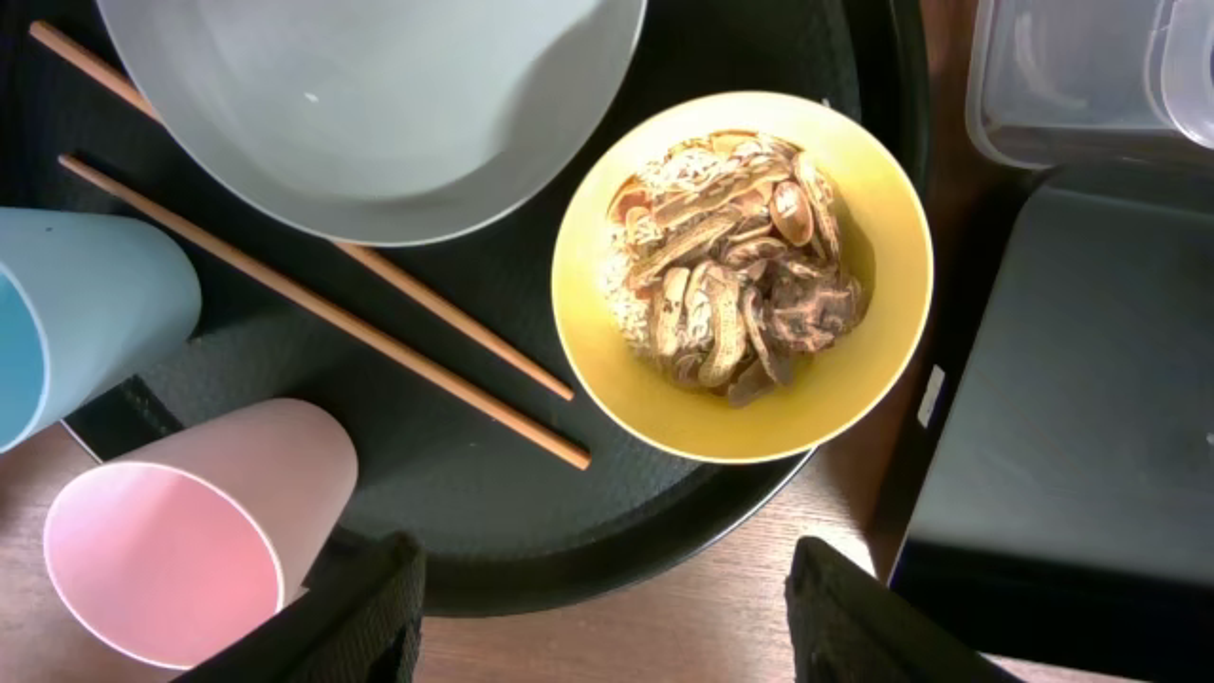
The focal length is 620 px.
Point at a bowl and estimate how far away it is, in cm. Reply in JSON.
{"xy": [676, 418], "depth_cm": 22.7}
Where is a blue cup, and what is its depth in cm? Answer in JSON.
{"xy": [99, 281], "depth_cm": 19.9}
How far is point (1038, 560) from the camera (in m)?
0.27
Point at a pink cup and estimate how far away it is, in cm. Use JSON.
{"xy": [186, 528], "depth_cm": 21.9}
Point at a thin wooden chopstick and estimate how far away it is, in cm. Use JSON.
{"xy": [224, 253], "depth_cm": 24.6}
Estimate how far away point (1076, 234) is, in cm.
23.4
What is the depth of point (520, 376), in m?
0.26
